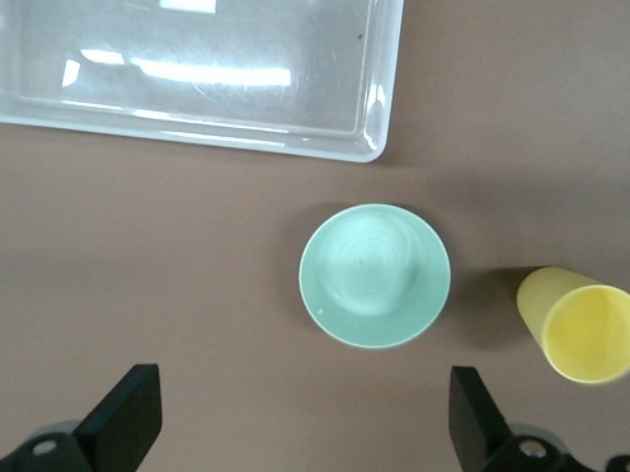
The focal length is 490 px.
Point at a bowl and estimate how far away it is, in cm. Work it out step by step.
Position in the image: (375, 277)
Edges: (299, 276), (451, 276)
Apparent span = 451 - 299 = 152 px
Physical span: about 12.5 cm
Distance = focal length * physical span / apparent span = 490 * 12.5 / 152 = 40.3 cm
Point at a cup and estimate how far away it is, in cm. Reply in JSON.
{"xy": [586, 325], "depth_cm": 40.2}
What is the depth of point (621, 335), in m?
0.372
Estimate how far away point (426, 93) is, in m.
0.408
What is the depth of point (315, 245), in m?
0.418
